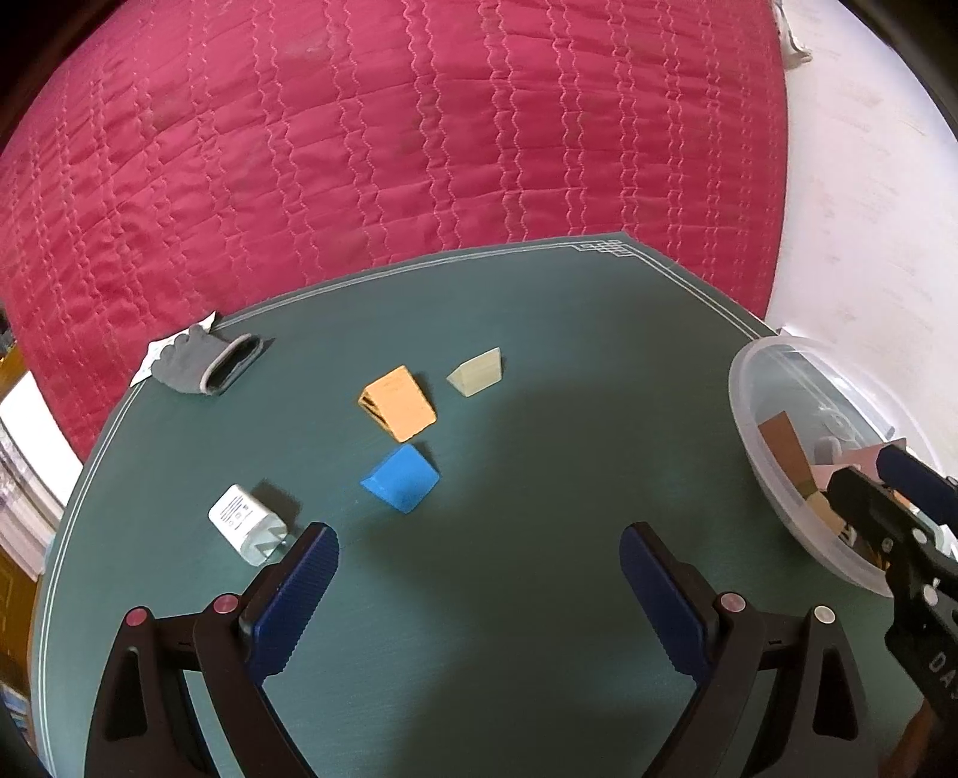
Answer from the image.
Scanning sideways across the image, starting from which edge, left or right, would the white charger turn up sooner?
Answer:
Left
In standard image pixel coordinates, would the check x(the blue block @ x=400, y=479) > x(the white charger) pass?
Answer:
Yes
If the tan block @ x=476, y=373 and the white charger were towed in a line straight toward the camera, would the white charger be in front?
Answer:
Yes
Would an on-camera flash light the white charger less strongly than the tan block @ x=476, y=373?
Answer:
No
